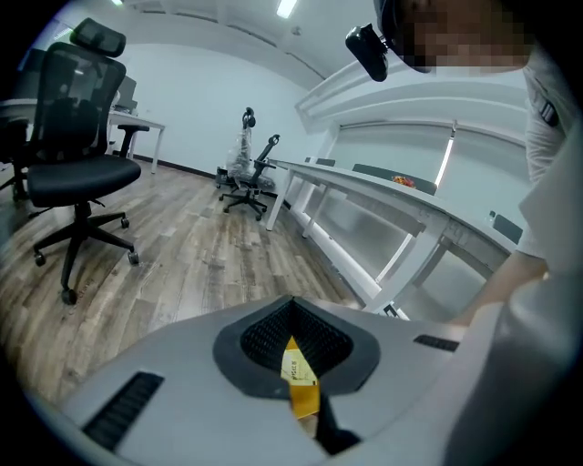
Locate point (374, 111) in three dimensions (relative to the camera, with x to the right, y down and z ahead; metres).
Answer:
(1.034, -1.461, 1.228)

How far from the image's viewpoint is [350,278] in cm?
116.9

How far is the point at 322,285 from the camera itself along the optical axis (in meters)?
0.99

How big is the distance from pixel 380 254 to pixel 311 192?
1.59 metres

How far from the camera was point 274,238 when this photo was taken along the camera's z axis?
1360mm

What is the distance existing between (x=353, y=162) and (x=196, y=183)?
236.6 cm

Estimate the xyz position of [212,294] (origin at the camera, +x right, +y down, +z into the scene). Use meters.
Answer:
(-0.377, 0.314, 0.576)

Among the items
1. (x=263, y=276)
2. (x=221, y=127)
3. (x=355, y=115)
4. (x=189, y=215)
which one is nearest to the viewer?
(x=263, y=276)

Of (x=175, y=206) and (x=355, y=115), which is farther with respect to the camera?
(x=355, y=115)

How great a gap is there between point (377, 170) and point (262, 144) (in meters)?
2.29

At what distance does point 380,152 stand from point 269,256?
65.34 inches

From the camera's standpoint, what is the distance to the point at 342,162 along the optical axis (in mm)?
1861

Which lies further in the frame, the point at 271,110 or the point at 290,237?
the point at 271,110

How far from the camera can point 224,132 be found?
2126mm

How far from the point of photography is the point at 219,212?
4.525 feet

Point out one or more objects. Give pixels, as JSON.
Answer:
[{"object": "yellow scrap", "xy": [297, 370]}]

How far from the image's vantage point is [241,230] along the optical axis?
1.24 meters

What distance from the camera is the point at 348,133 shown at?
1.85 metres
